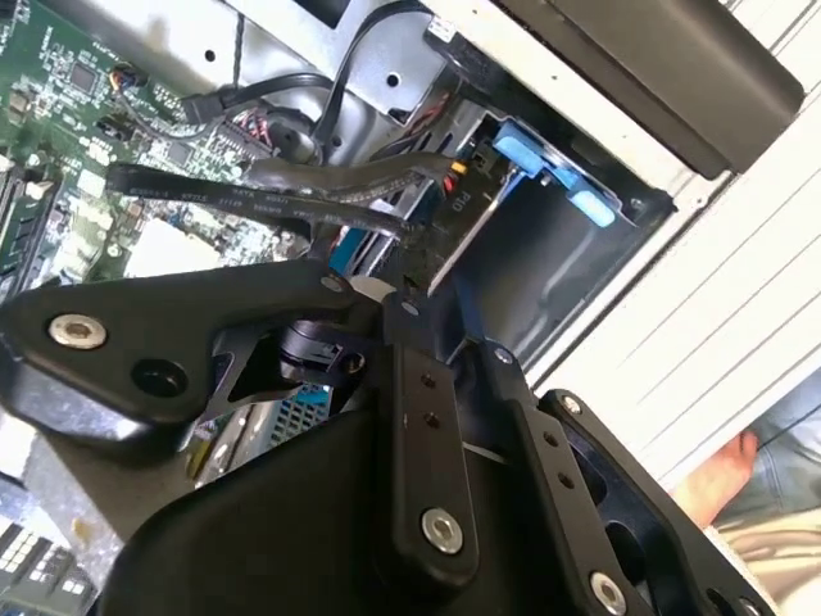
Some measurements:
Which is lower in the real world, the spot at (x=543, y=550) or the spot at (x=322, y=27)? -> The spot at (x=322, y=27)
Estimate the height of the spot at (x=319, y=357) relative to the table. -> 22.4 centimetres
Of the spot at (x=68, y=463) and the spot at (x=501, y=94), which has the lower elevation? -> The spot at (x=501, y=94)
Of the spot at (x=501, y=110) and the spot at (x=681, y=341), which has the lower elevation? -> The spot at (x=681, y=341)
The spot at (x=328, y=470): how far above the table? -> 26.2 centimetres
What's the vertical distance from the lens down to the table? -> 31.7 centimetres
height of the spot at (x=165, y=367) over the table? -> 25.6 centimetres
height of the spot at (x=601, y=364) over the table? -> 0.0 centimetres
